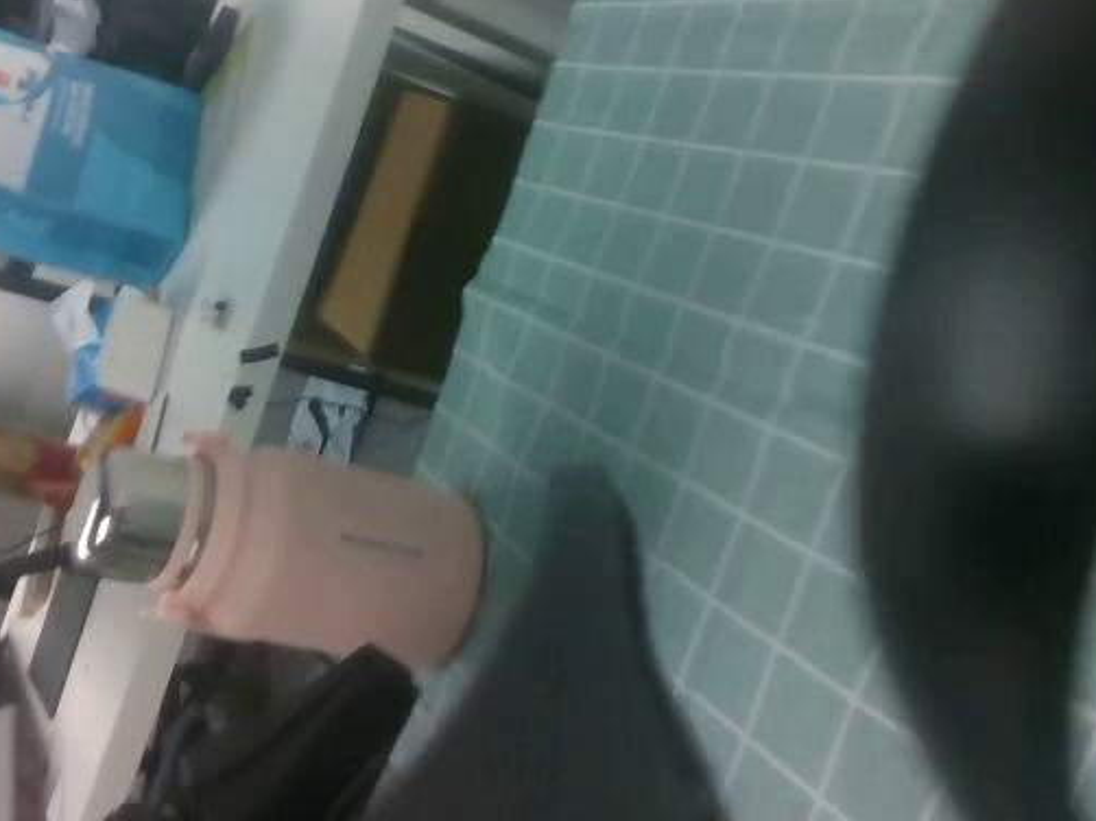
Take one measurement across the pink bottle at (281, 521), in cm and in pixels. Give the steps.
True size ≈ 10.8 cm
Endpoints: (261, 640), (294, 452)
Size in pixels = sqrt((294 - 261)^2 + (640 - 452)^2) = 191 px
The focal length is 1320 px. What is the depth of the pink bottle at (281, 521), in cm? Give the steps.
Distance = focal length * true size / size in pixels = 1320 * 10.8 / 191 = 74.6 cm
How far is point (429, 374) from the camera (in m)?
2.081
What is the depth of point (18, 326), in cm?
389.3
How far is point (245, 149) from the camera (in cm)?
148.1
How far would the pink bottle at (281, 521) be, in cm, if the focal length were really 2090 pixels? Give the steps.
Distance = focal length * true size / size in pixels = 2090 * 10.8 / 191 = 118.2 cm
